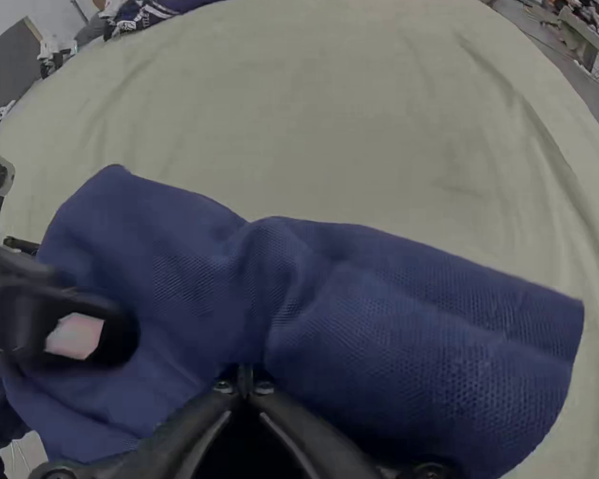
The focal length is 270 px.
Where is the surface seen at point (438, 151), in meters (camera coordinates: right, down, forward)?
(0.111, -0.069, 0.192)

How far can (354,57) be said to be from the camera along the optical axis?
0.270m

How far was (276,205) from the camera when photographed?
0.179m

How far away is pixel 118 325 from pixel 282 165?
15.3 cm

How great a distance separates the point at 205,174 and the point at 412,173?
15.6 cm

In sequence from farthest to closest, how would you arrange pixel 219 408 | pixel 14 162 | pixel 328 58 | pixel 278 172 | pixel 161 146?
pixel 14 162 > pixel 328 58 > pixel 161 146 > pixel 278 172 > pixel 219 408

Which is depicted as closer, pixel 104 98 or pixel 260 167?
pixel 260 167

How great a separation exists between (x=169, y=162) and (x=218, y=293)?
0.529 feet

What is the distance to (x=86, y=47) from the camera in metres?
0.752

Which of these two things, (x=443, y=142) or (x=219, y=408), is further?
(x=443, y=142)

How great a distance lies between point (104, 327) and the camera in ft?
0.355

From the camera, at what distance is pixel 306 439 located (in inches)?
2.38

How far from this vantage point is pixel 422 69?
0.253 metres

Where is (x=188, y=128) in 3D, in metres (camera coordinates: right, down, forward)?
(-0.104, -0.111, 0.236)

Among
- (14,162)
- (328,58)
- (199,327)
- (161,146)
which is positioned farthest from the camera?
(14,162)

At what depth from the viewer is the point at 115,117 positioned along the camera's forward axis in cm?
28.0

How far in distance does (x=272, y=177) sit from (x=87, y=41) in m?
1.565

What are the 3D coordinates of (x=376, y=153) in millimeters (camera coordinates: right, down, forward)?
(60, -64, 194)

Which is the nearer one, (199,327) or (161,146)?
(199,327)

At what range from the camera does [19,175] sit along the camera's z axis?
284 mm

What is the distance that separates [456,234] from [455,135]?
0.323 ft

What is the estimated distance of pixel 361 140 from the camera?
0.663 ft

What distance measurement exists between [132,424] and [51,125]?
0.561 metres
